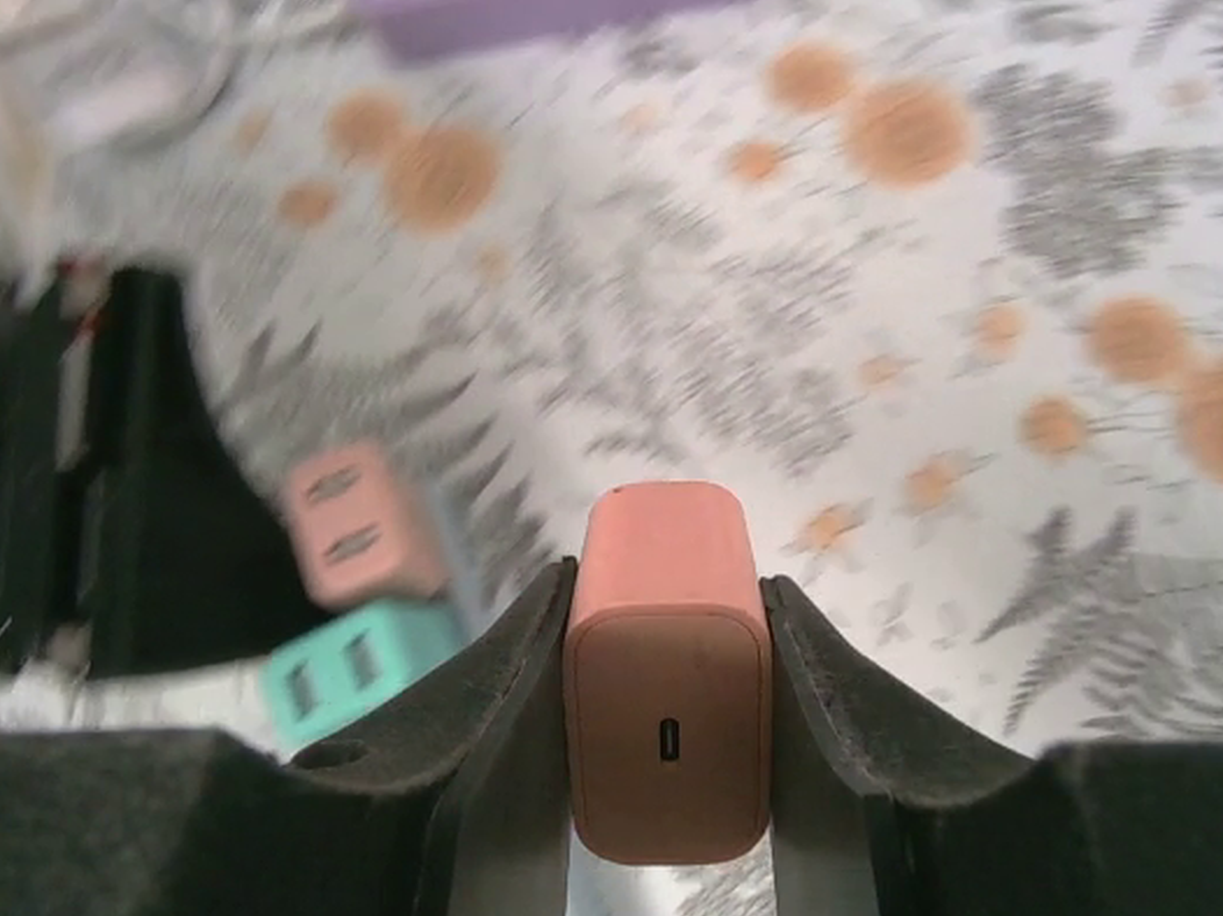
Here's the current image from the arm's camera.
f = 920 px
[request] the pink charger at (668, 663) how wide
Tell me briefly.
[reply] Somewhere near 0.9 inches.
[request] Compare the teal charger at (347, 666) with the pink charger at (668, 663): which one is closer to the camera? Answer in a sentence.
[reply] The pink charger is nearer.
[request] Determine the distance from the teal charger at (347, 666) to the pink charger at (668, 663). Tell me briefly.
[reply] Roughly 5.8 inches.
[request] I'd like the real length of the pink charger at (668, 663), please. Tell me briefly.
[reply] 2.4 inches, roughly.
